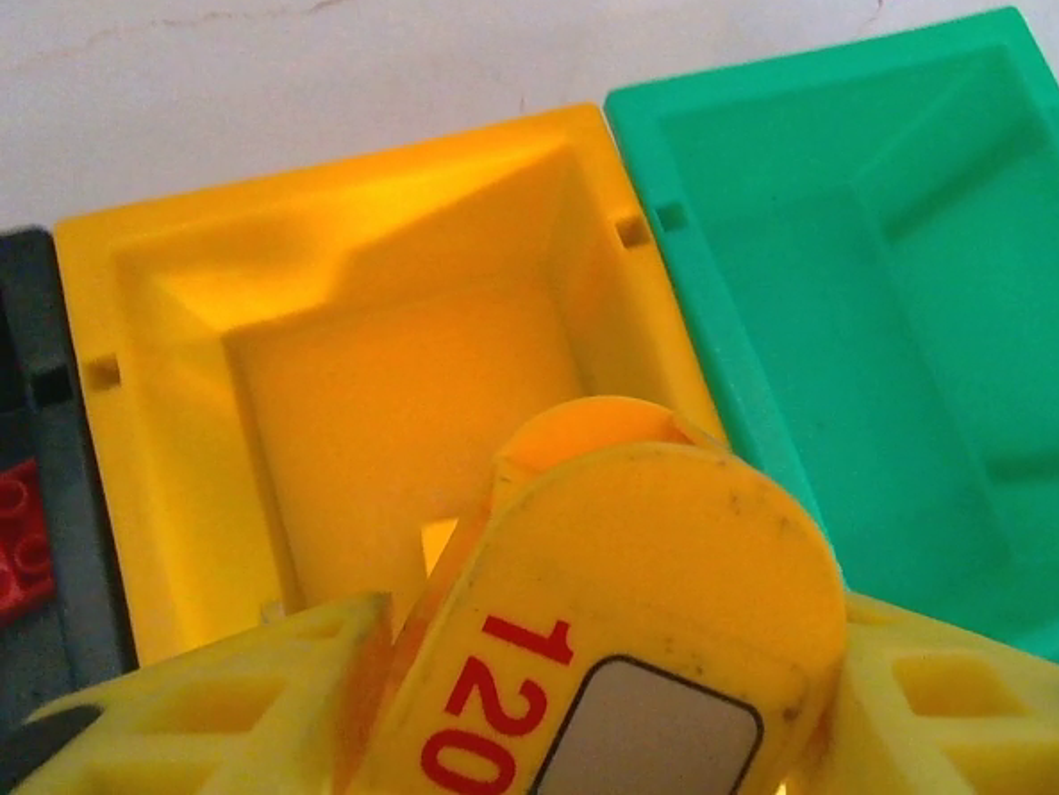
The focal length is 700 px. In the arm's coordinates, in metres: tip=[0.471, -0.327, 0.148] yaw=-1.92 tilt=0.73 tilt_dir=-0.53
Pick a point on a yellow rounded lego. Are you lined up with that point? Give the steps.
Yellow rounded lego: at (624, 599)
Where the gripper would land, going straight down: (584, 626)
Error right in the picture ≈ -0.002 m
Error up in the picture ≈ 0.005 m
Picture right, in the arm's axes = (cos(yaw), sin(yaw)) = (cos(-1.92), sin(-1.92)) = (-0.342, -0.940)
Picture up, in the arm's axes = (-sin(yaw), cos(yaw)) = (0.940, -0.342)
Move = error right × picture right + error up × picture up = -0.002 × (-0.342, -0.940) + 0.005 × (0.940, -0.342) = (0.005, 0.000) m
Goal = tip + move = (0.471, -0.327) + (0.005, 0.000) = (0.476, -0.327) m
Distance to move = √(0.005² + 0.000²) = 0.005 m
Lined up (within 0.02 m)? 0.005 < 0.02, so yes
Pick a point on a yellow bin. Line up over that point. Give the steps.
Yellow bin: at (358, 367)
Where the gripper would land, going straight down: (584, 626)
Error right in the picture ≈ -0.050 m
Error up in the picture ≈ 0.065 m
Picture right, in the arm's axes = (cos(yaw), sin(yaw)) = (cos(-1.92), sin(-1.92)) = (-0.342, -0.940)
Picture up, in the arm's axes = (-sin(yaw), cos(yaw)) = (0.940, -0.342)
Move = error right × picture right + error up × picture up = -0.050 × (-0.342, -0.940) + 0.065 × (0.940, -0.342) = (0.078, 0.025) m
Goal = tip + move = (0.471, -0.327) + (0.078, 0.025) = (0.549, -0.302) m
Distance to move = √(0.078² + 0.025²) = 0.082 m
Lined up to begin with (within 0.02 m)? 0.082 ≥ 0.02, so no
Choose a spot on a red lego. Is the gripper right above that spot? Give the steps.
Red lego: at (18, 536)
Where the gripper would land, going straight down: (584, 626)
Error right in the picture ≈ -0.129 m
Error up in the picture ≈ 0.015 m
Picture right, in the arm's axes = (cos(yaw), sin(yaw)) = (cos(-1.92), sin(-1.92)) = (-0.342, -0.940)
Picture up, in the arm's axes = (-sin(yaw), cos(yaw)) = (0.940, -0.342)
Move = error right × picture right + error up × picture up = -0.129 × (-0.342, -0.940) + 0.015 × (0.940, -0.342) = (0.058, 0.116) m
Goal = tip + move = (0.471, -0.327) + (0.058, 0.116) = (0.529, -0.211) m
Distance to move = √(0.058² + 0.116²) = 0.130 m
Lined up (within 0.02 m)? 0.130 ≥ 0.02, so no
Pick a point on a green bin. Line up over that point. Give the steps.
Green bin: at (893, 295)
Where the gripper would land, going straight down: (584, 626)
Error right in the picture ≈ 0.131 m
Error up in the picture ≈ 0.097 m
Picture right, in the arm's axes = (cos(yaw), sin(yaw)) = (cos(-1.92), sin(-1.92)) = (-0.342, -0.940)
Picture up, in the arm's axes = (-sin(yaw), cos(yaw)) = (0.940, -0.342)
Move = error right × picture right + error up × picture up = 0.131 × (-0.342, -0.940) + 0.097 × (0.940, -0.342) = (0.046, -0.156) m
Goal = tip + move = (0.471, -0.327) + (0.046, -0.156) = (0.517, -0.483) m
Distance to move = √(0.046² + (-0.156)²) = 0.163 m
Lined up to begin with (within 0.02 m)? 0.163 ≥ 0.02, so no
